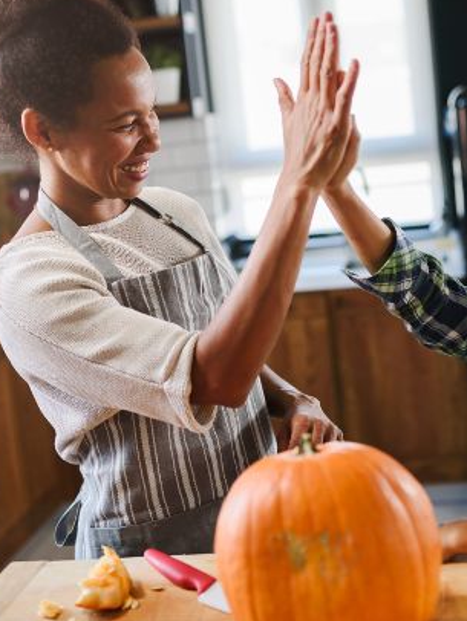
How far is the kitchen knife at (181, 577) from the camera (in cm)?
106.9
